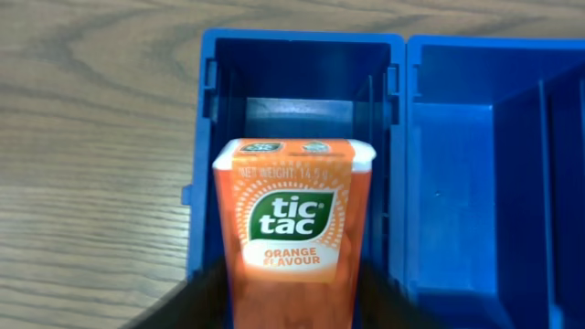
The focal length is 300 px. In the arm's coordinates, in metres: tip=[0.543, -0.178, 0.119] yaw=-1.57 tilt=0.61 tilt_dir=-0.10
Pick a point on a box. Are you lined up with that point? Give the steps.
Box: at (463, 106)
Spot straight below the gripper: (286, 275)
Gap right in the image ≈ 0.128 m
Gap up in the image ≈ 0.096 m
Image right, in the arm's axes = (cos(yaw), sin(yaw)) = (cos(-1.57), sin(-1.57)) = (0.001, -1.000)
Image up, in the arm's axes = (-sin(yaw), cos(yaw)) = (1.000, 0.001)
Move = gap right * image right + gap up * image up = 0.128 * (0.001, -1.000) + 0.096 * (1.000, 0.001) = (0.096, -0.128) m
Goal = tip + move = (0.543, -0.178) + (0.096, -0.128) = (0.639, -0.306) m
Distance to move = sqrt(0.096^2 + (-0.128)^2) = 0.160 m
Lined up (within 0.02 m)? 0.160 >= 0.02, so no
